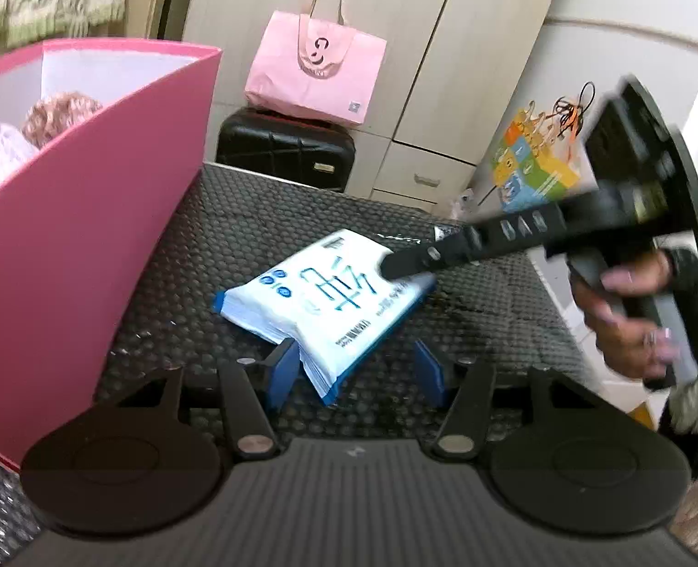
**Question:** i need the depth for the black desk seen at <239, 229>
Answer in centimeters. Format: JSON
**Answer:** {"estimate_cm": 23.8}

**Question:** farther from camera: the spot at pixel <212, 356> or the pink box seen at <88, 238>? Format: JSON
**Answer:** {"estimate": "spot at pixel <212, 356>"}

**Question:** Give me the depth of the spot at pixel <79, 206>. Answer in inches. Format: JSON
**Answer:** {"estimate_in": 3.4}

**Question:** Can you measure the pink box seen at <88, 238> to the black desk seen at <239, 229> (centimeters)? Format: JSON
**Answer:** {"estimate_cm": 14.1}

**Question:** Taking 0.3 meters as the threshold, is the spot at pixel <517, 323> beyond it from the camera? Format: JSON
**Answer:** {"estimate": false}

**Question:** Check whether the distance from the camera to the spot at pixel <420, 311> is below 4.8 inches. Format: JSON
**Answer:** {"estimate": false}

